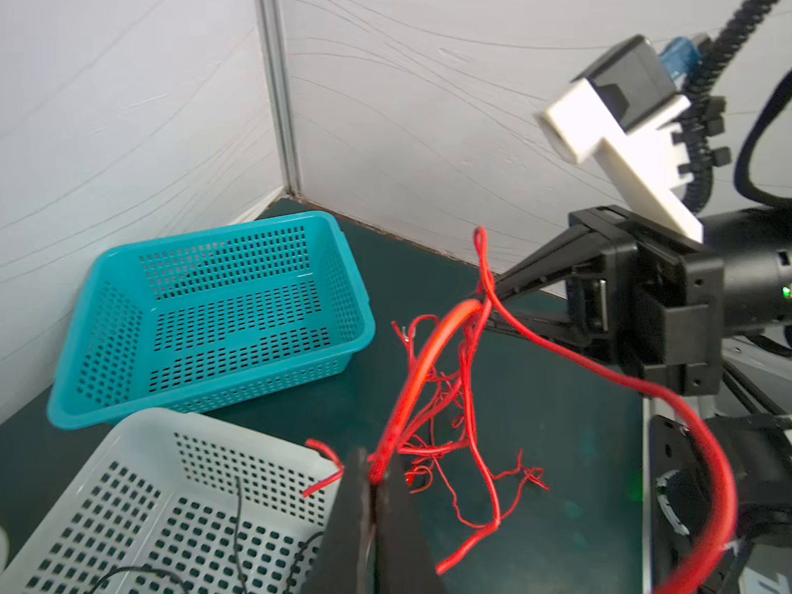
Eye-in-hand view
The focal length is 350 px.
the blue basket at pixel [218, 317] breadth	25 centimetres
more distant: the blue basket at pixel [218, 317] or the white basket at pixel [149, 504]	The blue basket
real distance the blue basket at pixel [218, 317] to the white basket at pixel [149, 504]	25 centimetres
